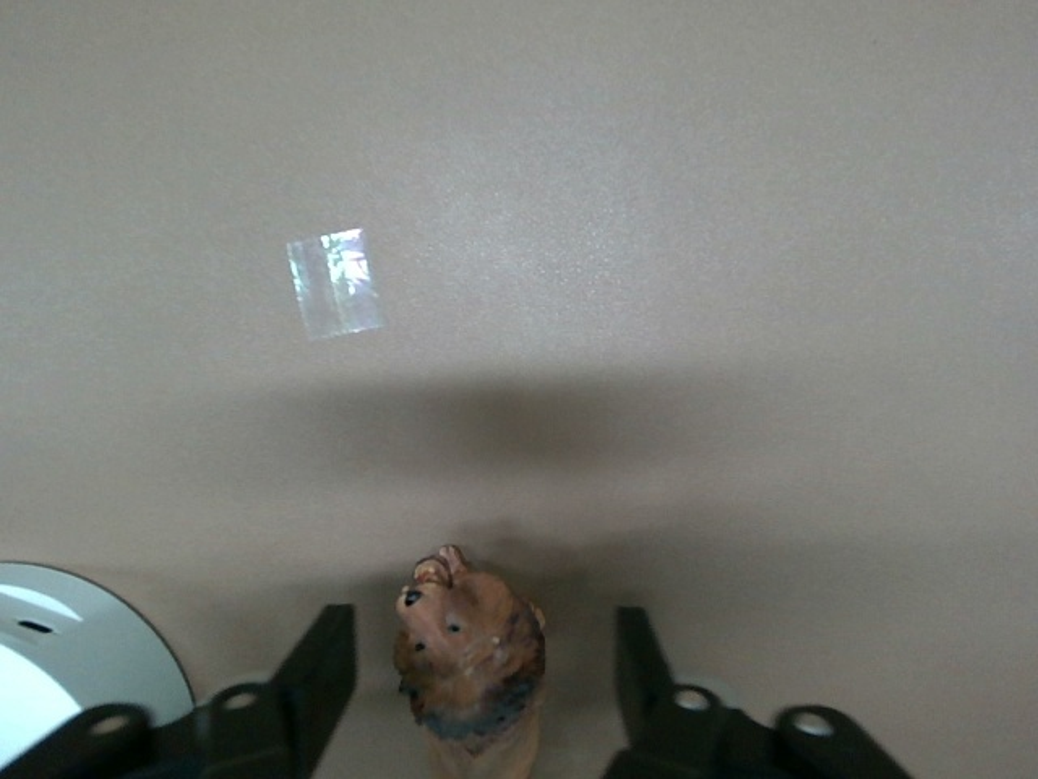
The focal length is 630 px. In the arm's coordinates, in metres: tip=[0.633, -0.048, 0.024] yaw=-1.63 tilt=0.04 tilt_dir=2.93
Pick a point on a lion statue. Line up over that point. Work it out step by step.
Lion statue: at (469, 651)
Going straight down, the gripper lands at: (484, 634)
Error right in the picture: about -0.001 m
Error up in the picture: about 0.014 m (measured in the arm's xy plane; from this camera angle, the point appears below the landing spot)
Picture right, in the arm's axes = (cos(yaw), sin(yaw)) = (cos(-1.63), sin(-1.63)) = (-0.059, -0.998)
Picture up, in the arm's axes = (-sin(yaw), cos(yaw)) = (0.998, -0.059)
Move = error right * picture right + error up * picture up = -0.001 * (-0.059, -0.998) + 0.014 * (0.998, -0.059) = (0.014, 0.000) m
Target = tip + move = (0.633, -0.048) + (0.014, 0.000) = (0.647, -0.048) m
Length of the move = sqrt(0.014^2 + 0.000^2) = 0.014 m
Lined up to begin with (within 0.02 m)? 0.014 < 0.02, so yes
